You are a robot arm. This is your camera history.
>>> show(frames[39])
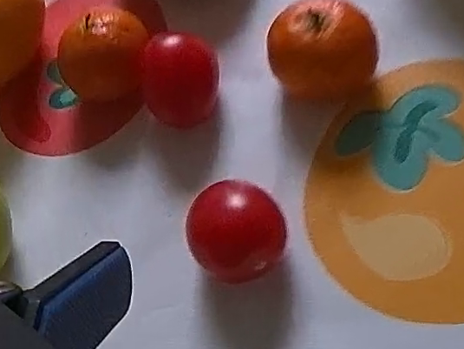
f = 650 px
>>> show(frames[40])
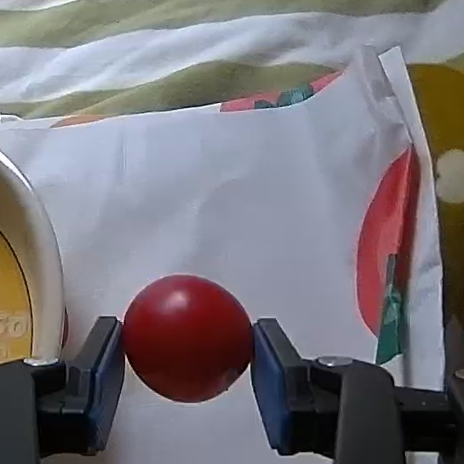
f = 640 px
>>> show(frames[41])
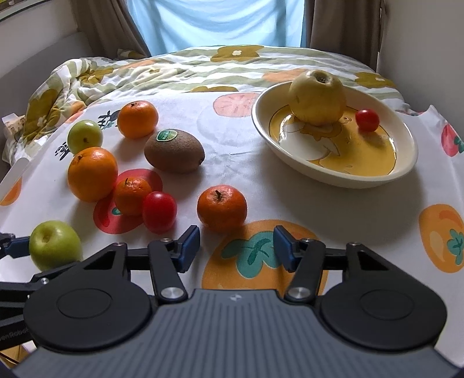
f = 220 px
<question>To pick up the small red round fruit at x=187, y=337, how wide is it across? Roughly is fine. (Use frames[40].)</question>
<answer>3 centimetres.</answer>
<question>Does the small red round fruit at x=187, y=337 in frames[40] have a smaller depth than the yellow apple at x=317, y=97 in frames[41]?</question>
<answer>Yep.</answer>
